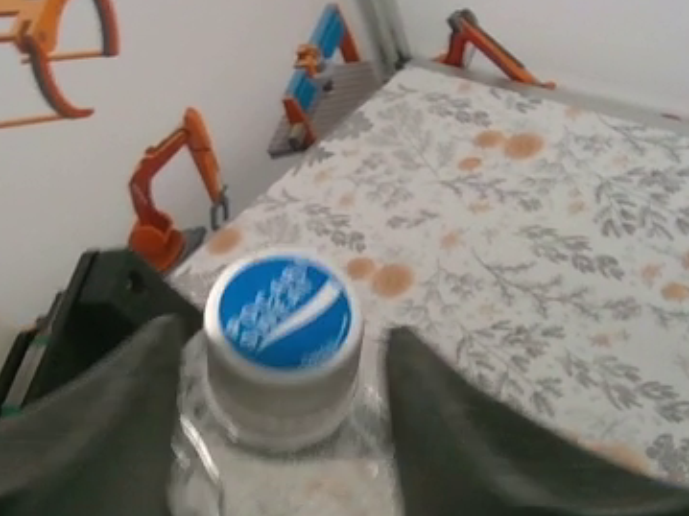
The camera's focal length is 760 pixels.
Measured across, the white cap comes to 2.7cm.
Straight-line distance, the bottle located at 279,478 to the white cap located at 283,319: 4.5cm.
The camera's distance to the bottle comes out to 16.1cm.
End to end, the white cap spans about 4.0cm.
